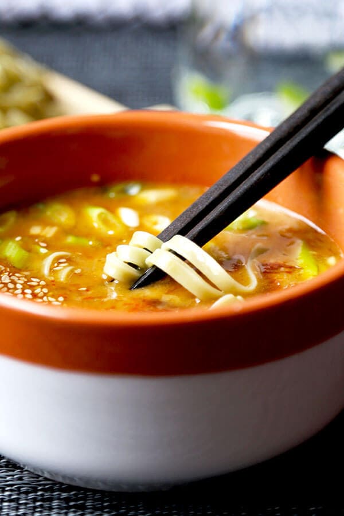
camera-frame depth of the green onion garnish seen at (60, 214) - 51.5 cm
